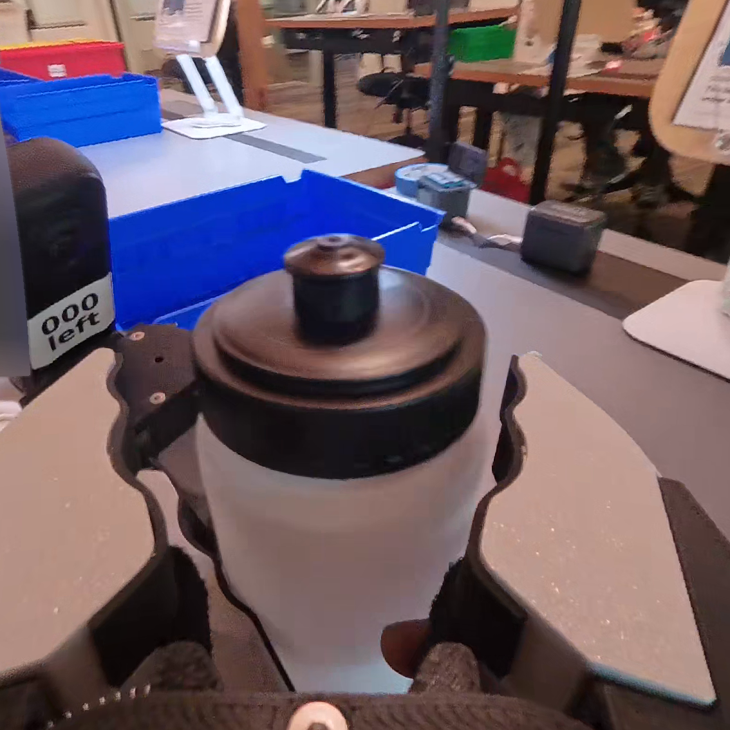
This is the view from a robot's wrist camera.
Query: 2 inches — is the black lid at [338, 386] closer than that to the camera? (Y/N)
Result: N.
Query: I need to know: is pixel [89, 488] nearer the camera than pixel [406, 96] is? (Y/N)
Result: Y.
Query: Out of pixel [150, 265] and pixel [545, 485], which one is the farther away? Use a full sentence.
Result: In this photo, of pixel [150, 265] and pixel [545, 485], the more distant one is pixel [150, 265].
Query: What's the length of the vector from pixel [656, 598] to the black lid at [338, 386], in inches? Use a full sentence.
Result: The distance from pixel [656, 598] to the black lid at [338, 386] is 2.2 inches.
Query: What's the z-distance of pixel [656, 598] from the camera, in inches? Use a full sentence.
Result: The z-distance from the camera to pixel [656, 598] is 2.8 inches.
